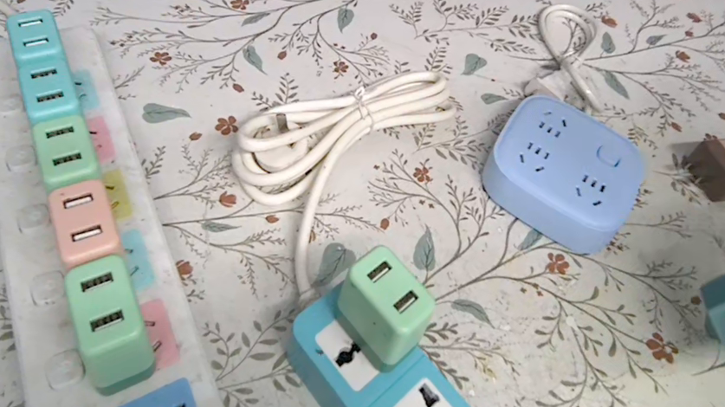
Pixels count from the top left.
Query: Of the plug @ (386, 305) or the pale blue cube socket @ (565, 171), which would a left-moving sweep hit last?
Result: The plug.
Query: If this were one lens of a stereo pair, which would show the smaller disparity between left and right images: the plug @ (386, 305) or the pale blue cube socket @ (565, 171)?
Result: The pale blue cube socket.
Query: One person says the plug @ (386, 305) is left of the pale blue cube socket @ (565, 171) in the camera view; another says right. Which word did the correct person use: right or left?
Result: Left.
Query: In pixel coordinates with the origin at the top-left and y increasing downward, which has the larger y value: the plug @ (386, 305) or the pale blue cube socket @ (565, 171)?
Result: The plug.
Query: If a short strip of tape had to go all the way around its width, which is it less likely to reach around, the pale blue cube socket @ (565, 171) or the plug @ (386, 305)?
Result: The pale blue cube socket.
